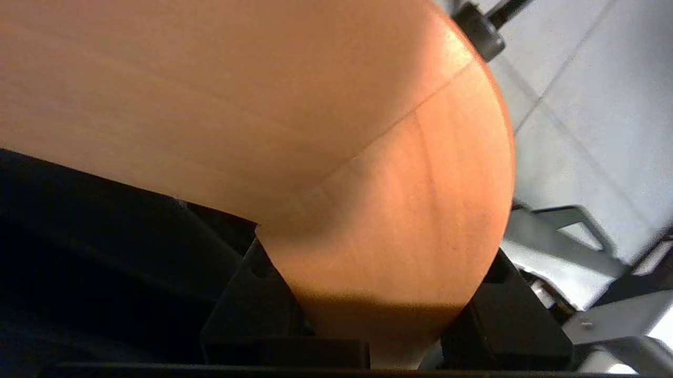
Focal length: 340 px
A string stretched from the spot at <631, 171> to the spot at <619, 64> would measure 22.8 centimetres.
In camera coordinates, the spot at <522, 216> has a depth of 51.1 centimetres.
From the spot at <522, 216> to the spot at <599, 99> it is 37.7 centimetres.
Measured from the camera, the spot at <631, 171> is 73.6 centimetres away.
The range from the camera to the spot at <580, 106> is 69.3 centimetres.
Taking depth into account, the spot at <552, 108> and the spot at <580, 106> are 5.6 centimetres apart.
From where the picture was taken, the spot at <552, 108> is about 69.2 centimetres away.
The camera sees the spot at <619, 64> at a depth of 67.3 centimetres.
